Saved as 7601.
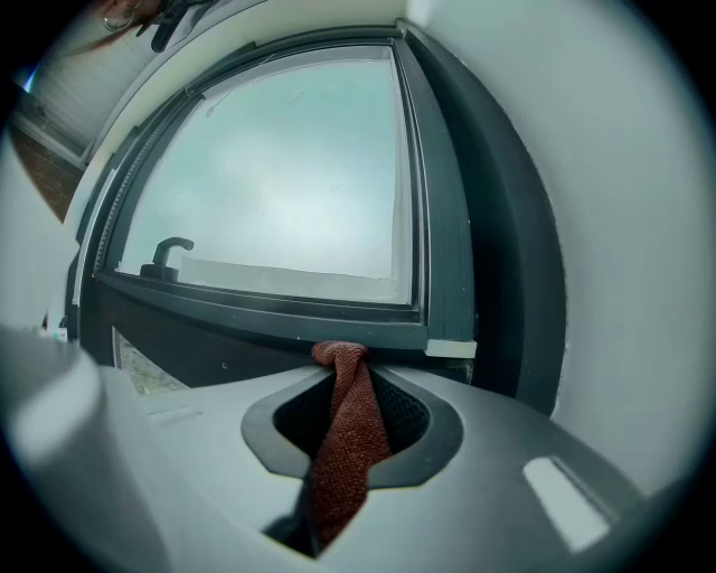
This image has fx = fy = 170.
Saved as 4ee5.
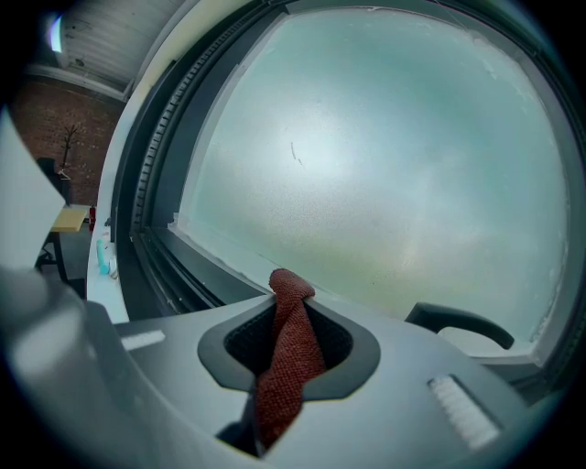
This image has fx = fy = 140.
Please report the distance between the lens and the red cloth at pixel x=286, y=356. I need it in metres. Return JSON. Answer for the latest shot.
{"value_m": 0.056}
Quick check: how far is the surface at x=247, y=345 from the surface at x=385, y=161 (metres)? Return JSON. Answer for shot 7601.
{"value_m": 0.283}
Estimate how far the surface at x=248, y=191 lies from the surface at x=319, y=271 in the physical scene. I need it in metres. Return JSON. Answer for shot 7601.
{"value_m": 0.185}
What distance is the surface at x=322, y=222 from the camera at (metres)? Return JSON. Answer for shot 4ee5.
{"value_m": 0.129}
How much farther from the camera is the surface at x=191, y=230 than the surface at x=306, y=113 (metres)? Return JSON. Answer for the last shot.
{"value_m": 0.080}
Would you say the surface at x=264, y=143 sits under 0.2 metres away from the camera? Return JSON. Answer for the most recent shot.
{"value": true}
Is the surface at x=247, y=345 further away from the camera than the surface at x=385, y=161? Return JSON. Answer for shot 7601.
{"value": false}
